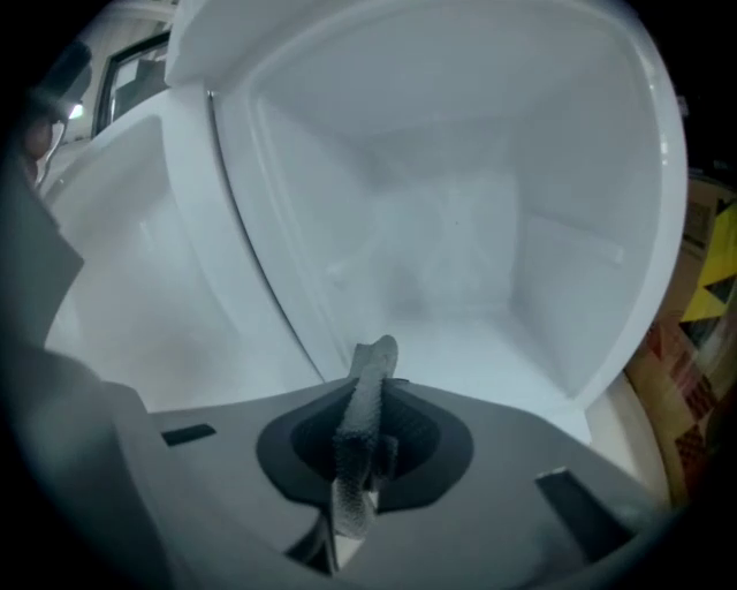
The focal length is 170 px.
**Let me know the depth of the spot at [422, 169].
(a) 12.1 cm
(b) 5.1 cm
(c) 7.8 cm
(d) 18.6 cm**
d

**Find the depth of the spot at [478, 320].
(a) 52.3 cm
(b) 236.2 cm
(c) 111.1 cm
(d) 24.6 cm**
d

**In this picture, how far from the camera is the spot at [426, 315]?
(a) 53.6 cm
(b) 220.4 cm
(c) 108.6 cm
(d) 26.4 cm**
d

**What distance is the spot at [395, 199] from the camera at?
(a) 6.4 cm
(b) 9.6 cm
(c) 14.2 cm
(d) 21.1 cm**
d

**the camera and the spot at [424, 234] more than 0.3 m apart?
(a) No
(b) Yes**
a

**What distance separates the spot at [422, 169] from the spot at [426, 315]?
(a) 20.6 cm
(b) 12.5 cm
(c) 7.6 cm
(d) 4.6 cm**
a

